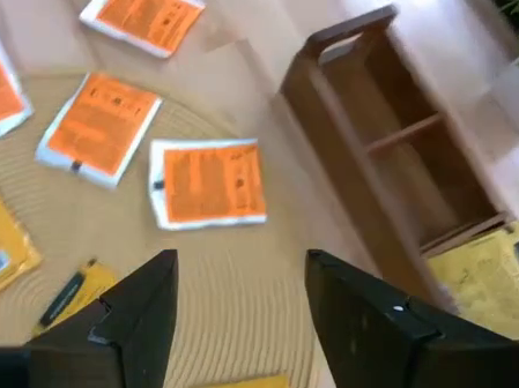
- Along the gripper's forward direction, how far do the fingertips have left to the tray seen at (x=412, y=150)? I need it in centimetres.
- 19.4 cm
- Checking alignment with the tray seen at (x=412, y=150): does the arm go left or right?
- Right
